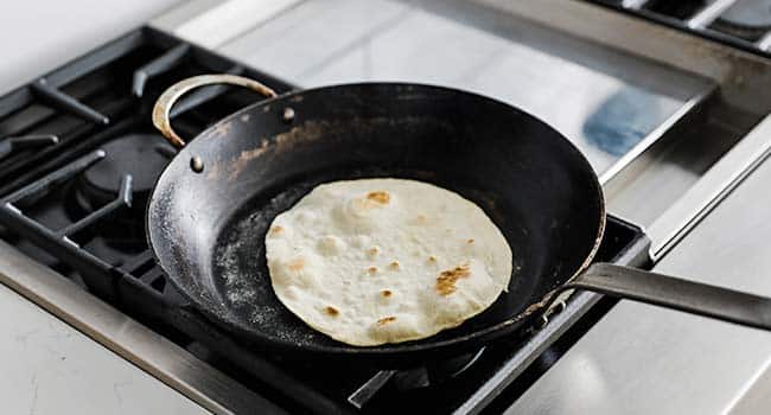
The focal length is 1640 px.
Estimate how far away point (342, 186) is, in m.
1.39
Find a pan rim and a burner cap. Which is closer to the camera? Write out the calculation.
Pan rim: at (405, 345), depth ≈ 121.1 cm
Burner cap: at (123, 163), depth ≈ 143.7 cm
Depths: 121.1 < 143.7
Closer: pan rim
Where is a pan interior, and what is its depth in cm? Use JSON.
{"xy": [369, 148], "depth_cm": 143.0}
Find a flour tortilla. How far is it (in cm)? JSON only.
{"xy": [384, 260], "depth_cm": 130.8}
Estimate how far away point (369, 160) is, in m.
1.43
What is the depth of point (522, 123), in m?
1.38
